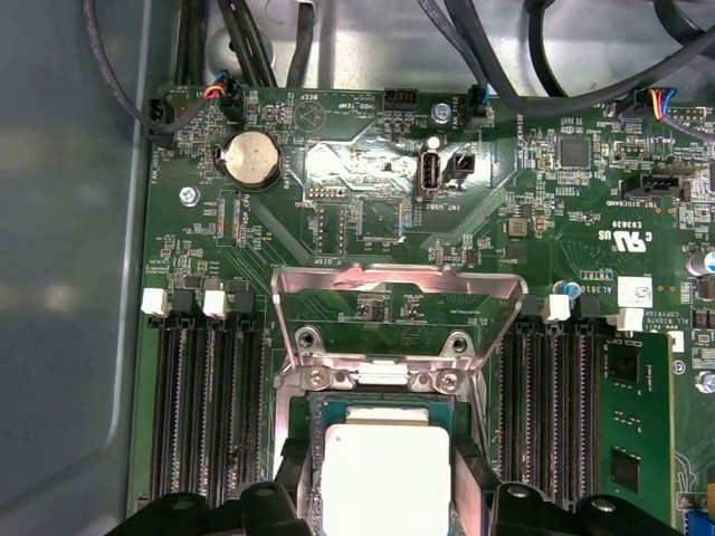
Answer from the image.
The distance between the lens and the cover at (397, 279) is 16.4 cm.
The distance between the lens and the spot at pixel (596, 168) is 16.9 cm.
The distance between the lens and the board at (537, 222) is 16.6 cm.
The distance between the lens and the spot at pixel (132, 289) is 15.9 cm.
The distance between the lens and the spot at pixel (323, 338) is 16.2 cm.
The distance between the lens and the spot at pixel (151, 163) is 16.7 cm.
